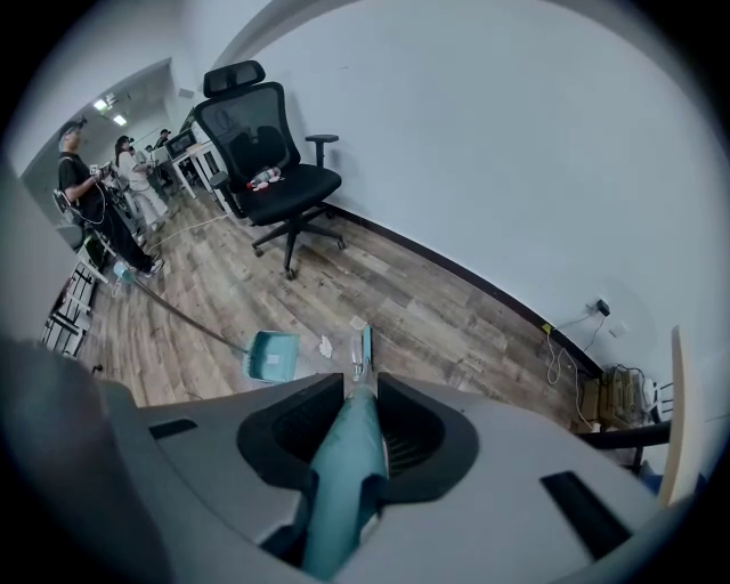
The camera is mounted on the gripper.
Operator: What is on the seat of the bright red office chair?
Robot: The office chair is black, not red.
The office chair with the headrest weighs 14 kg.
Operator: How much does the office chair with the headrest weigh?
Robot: The office chair with the headrest weighs 14 kg.
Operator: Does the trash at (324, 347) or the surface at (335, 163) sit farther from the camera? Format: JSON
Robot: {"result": "surface at (335, 163)"}
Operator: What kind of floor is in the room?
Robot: A wood-plank style floor.
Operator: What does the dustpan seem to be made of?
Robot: The dustpan seems to be made of plastic.
